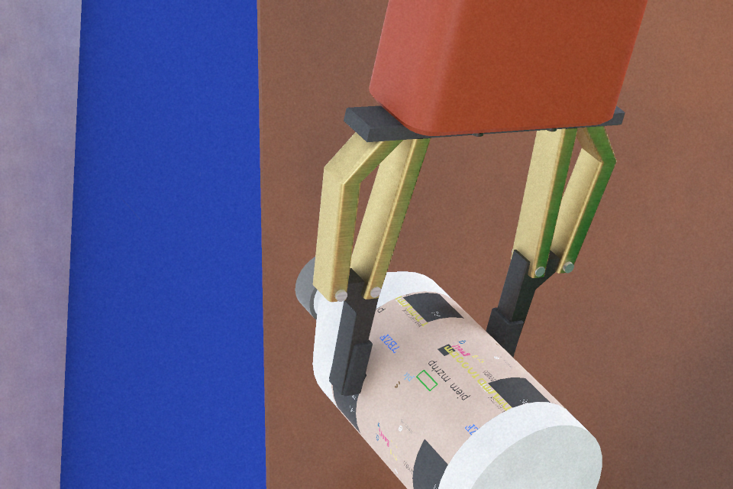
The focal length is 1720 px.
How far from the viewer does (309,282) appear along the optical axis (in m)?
0.738

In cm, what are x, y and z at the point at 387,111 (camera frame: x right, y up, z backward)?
(0.8, 4.8, -61.9)

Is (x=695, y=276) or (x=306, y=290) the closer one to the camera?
(x=306, y=290)

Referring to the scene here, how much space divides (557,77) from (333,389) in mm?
162

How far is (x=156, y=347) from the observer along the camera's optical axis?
5.613ft

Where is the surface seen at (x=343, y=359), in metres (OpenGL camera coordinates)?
(-0.009, -0.044, -0.666)

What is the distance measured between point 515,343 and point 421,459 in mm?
85

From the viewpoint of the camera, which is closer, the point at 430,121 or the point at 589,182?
the point at 430,121

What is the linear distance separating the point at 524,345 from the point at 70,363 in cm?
92.5

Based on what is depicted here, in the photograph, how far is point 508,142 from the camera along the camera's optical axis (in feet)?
3.032

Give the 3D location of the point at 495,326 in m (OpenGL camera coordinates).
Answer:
(0.053, -0.034, -0.707)

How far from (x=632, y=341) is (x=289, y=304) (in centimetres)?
17.5

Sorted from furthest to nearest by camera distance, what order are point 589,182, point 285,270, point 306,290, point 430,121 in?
point 285,270 → point 306,290 → point 589,182 → point 430,121

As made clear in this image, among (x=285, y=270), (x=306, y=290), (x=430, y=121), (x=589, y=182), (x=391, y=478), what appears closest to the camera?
(x=430, y=121)

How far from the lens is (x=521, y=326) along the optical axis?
0.704 metres

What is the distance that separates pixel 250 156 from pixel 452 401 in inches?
46.98

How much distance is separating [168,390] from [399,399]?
1052 millimetres

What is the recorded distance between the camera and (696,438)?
2.733ft

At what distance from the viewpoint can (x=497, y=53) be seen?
600 mm

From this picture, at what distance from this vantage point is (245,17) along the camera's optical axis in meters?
1.908

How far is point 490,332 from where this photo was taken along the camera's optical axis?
27.96 inches

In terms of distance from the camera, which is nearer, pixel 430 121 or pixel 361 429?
pixel 430 121

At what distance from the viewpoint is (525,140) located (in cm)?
92.4
